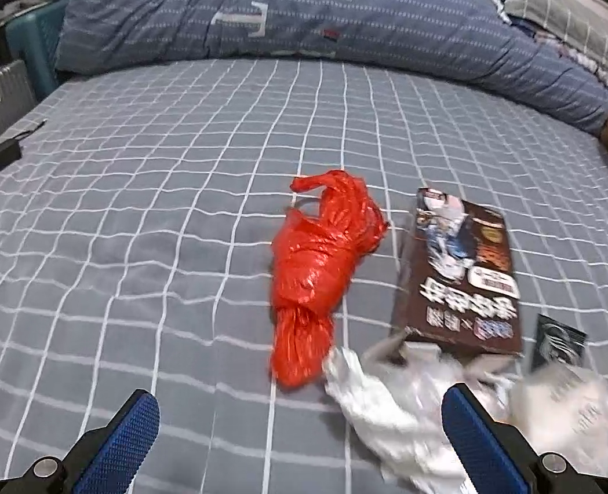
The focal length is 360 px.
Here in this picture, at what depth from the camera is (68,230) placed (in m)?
0.323

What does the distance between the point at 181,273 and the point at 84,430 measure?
0.151 m

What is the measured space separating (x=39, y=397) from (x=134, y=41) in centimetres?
79.5

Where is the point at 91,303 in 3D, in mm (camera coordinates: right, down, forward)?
(-176, 41, 256)

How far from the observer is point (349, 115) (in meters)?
0.548

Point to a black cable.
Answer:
[3,156]

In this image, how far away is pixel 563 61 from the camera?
65.5cm

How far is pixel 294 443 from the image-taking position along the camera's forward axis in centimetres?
19.4

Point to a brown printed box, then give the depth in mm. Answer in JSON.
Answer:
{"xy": [461, 275], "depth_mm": 244}

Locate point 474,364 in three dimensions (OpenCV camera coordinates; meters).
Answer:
(0.118, 0.077, 0.214)

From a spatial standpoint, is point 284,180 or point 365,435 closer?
point 365,435

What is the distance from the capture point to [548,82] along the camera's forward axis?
2.182ft

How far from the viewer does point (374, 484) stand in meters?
0.178

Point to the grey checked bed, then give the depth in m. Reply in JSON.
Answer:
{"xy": [116, 240], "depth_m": 0.314}

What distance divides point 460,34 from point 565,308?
2.178ft

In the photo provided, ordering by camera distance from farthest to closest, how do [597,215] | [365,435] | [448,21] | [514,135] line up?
[448,21], [514,135], [597,215], [365,435]

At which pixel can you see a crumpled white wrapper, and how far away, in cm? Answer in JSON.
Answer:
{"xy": [388, 402], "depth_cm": 17.3}

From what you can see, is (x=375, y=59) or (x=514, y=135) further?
(x=375, y=59)

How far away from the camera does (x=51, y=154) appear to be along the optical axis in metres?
0.451

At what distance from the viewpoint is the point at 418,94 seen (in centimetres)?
66.9

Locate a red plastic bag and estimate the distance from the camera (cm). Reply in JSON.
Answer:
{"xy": [320, 269], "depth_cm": 24.0}

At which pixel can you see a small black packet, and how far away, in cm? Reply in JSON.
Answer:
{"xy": [559, 341], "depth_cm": 25.6}

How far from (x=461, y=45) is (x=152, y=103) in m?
0.661
